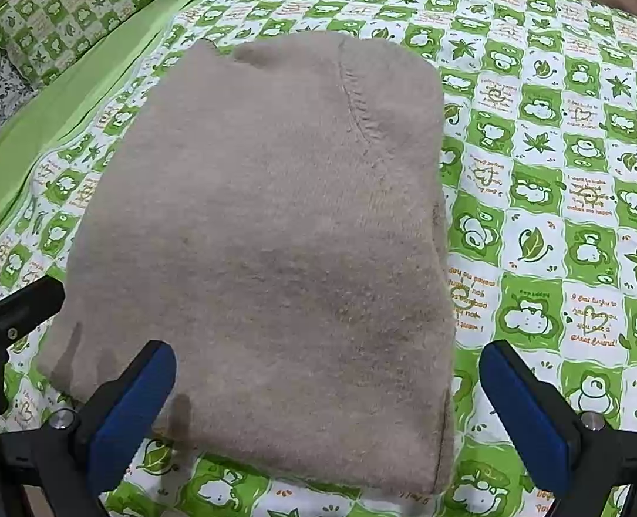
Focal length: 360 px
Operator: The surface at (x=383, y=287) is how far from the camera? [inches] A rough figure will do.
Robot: Close to 6 in.
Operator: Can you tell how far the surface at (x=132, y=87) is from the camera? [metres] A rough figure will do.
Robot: It's 0.38 m away.
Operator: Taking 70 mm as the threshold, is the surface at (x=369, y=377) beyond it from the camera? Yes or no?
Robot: yes
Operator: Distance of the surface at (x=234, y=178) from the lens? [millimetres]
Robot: 186 mm.
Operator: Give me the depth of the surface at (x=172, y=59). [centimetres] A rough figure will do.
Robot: It's roughly 38 cm from the lens.
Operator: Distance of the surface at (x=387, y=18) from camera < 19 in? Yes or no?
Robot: yes
